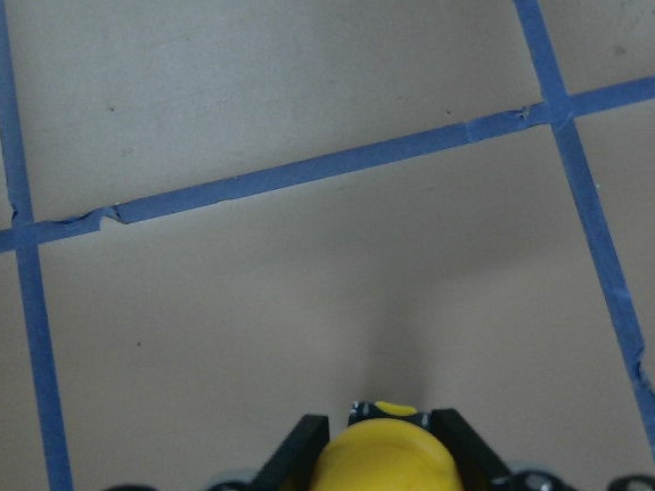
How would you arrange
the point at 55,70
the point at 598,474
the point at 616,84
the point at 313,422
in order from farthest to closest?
the point at 55,70 → the point at 616,84 → the point at 598,474 → the point at 313,422

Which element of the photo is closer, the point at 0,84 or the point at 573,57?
the point at 573,57

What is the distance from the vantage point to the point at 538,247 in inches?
8.63

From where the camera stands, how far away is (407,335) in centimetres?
21.9

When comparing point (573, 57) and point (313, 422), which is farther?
point (573, 57)

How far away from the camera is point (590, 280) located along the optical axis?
8.47 inches

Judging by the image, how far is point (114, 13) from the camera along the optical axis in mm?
255

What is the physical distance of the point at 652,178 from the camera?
0.22 meters

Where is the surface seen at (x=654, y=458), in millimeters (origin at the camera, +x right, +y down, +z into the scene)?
(128, 83, 203)

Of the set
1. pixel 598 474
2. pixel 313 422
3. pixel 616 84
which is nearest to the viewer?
pixel 313 422

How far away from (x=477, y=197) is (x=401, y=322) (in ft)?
0.20

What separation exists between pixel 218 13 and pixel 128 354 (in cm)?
16.1

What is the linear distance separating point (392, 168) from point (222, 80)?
8.8 centimetres

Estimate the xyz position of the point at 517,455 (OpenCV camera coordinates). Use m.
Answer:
(0.075, 0.083, 0.208)

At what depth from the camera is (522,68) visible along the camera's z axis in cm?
23.1

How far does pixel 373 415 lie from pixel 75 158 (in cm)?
17.9

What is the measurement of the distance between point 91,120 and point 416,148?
14.9 centimetres

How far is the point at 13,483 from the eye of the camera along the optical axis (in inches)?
8.86

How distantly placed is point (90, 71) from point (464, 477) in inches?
9.23

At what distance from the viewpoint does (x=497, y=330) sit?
0.22m

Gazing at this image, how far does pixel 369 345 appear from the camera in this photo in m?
0.22

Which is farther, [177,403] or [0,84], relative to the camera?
[0,84]

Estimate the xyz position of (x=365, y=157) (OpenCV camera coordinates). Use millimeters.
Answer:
(16, -38, 232)
